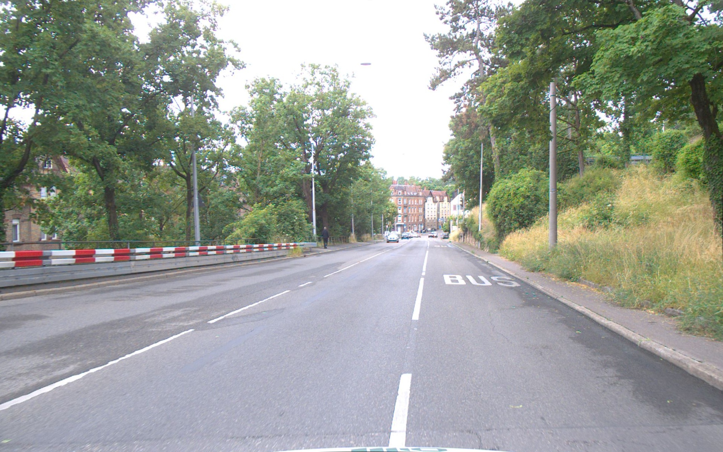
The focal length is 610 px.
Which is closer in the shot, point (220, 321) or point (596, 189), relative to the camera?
point (220, 321)

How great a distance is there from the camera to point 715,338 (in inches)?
332

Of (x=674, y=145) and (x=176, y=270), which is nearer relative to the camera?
(x=176, y=270)

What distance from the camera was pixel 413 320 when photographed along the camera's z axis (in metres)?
10.4

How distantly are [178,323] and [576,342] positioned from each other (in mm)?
6074

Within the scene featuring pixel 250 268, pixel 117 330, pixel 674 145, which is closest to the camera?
pixel 117 330

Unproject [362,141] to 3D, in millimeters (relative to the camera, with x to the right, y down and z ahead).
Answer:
(-527, -7860, 62384)

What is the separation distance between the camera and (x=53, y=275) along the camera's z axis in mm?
13868

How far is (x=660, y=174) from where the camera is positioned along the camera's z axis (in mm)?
35736

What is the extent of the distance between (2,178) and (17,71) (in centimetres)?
301

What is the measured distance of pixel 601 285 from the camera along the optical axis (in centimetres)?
1491

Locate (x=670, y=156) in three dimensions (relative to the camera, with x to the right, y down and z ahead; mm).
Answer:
(17603, -3628, 35349)

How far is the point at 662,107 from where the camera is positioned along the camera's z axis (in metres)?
21.0

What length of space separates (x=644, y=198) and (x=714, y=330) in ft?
83.0

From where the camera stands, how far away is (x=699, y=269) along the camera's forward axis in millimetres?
10224

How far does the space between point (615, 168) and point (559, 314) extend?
35044 millimetres

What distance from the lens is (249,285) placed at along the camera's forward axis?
16.7 metres

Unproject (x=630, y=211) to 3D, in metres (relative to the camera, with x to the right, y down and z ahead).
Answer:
(13.45, -0.50, 31.02)

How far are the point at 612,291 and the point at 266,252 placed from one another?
2166 cm

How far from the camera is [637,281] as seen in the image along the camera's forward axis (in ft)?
41.6

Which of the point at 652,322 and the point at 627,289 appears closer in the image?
the point at 652,322

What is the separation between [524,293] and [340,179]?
49673 millimetres

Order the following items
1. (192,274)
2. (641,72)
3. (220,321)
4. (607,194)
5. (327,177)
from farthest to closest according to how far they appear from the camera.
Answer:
(327,177) → (607,194) → (192,274) → (641,72) → (220,321)
